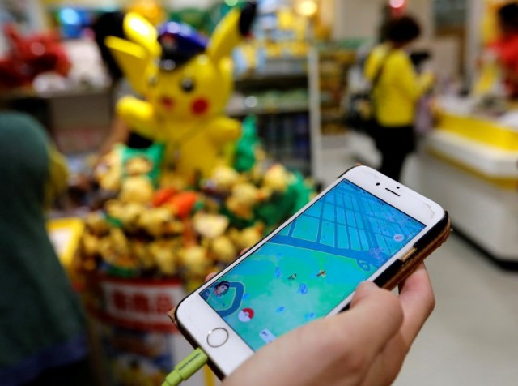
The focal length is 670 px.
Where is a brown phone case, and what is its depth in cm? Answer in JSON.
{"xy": [382, 280], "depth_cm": 31.0}
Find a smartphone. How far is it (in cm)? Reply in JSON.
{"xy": [312, 266], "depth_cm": 32.3}
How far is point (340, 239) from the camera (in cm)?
32.4
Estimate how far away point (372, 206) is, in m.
0.332
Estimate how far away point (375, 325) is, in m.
0.288
